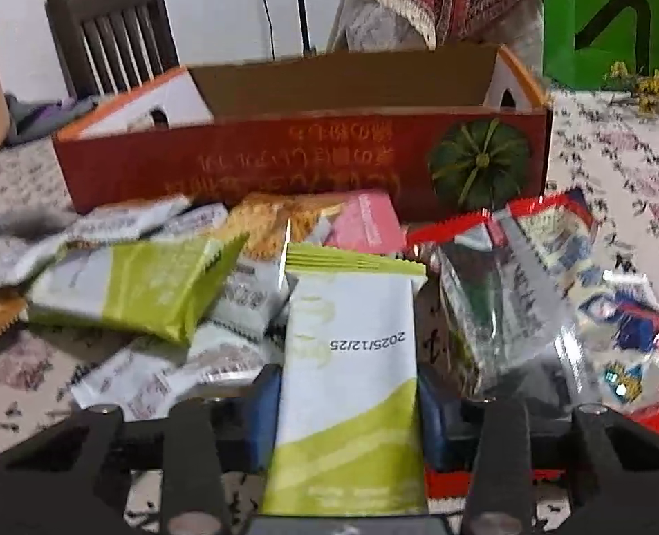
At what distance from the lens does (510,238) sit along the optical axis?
0.724ft

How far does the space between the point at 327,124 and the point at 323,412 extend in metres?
0.195

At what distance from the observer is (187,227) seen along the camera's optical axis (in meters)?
0.282

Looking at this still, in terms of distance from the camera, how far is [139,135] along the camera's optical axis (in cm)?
30.4

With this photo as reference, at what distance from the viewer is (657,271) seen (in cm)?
23.7

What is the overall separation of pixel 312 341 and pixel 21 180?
500 mm

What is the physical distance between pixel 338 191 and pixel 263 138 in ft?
0.177

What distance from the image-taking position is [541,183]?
0.904 ft

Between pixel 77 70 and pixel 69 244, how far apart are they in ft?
2.835

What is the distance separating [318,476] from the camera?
0.354ft

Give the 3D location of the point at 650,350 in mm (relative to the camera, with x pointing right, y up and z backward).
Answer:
(104, -28, -142)

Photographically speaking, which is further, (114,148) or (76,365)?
(114,148)

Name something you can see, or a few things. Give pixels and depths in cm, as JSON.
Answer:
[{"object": "green packet", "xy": [140, 285], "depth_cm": 21.6}, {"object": "red box", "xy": [305, 164], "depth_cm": 29.7}]

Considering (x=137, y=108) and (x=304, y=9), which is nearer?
(x=137, y=108)

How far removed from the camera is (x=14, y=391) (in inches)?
8.36

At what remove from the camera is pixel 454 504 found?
0.468 ft

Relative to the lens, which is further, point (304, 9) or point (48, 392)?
point (304, 9)

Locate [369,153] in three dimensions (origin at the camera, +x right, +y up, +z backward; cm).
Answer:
(2.2, 6.4, -28.6)
